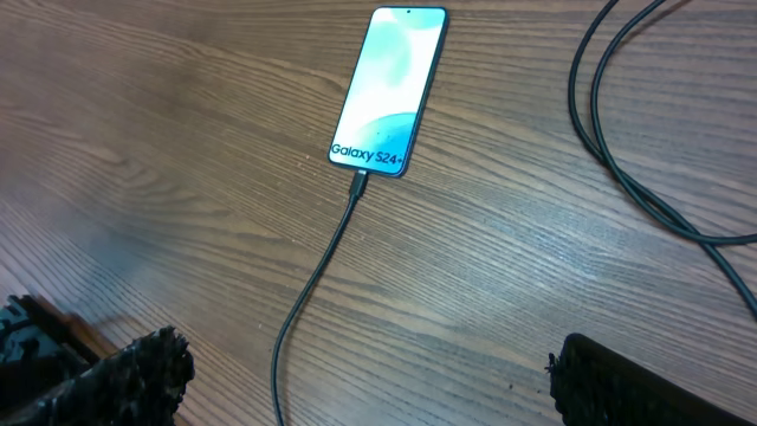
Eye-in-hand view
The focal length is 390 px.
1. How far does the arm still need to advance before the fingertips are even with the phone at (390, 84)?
about 286 millimetres
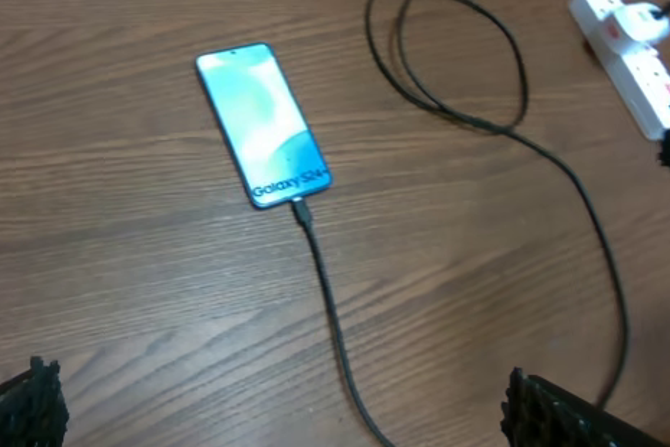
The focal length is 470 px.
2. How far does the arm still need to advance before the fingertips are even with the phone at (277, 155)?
about 325 millimetres
